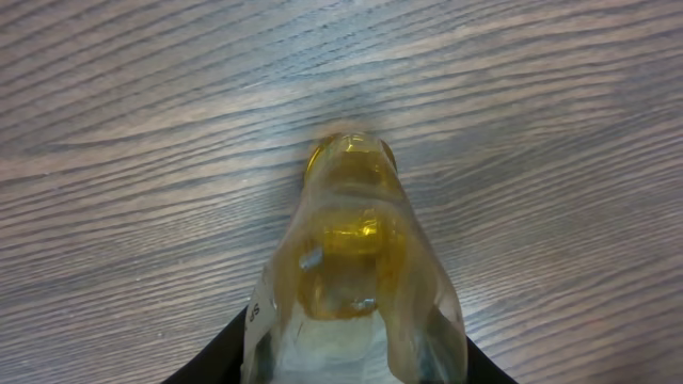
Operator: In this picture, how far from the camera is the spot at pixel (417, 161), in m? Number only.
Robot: 0.197
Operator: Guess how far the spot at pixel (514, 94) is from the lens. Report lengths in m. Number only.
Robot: 0.191
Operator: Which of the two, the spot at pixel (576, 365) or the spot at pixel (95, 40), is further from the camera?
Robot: spot at pixel (576, 365)
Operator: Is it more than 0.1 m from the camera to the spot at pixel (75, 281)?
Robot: yes
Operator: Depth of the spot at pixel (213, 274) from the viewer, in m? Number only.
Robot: 0.205
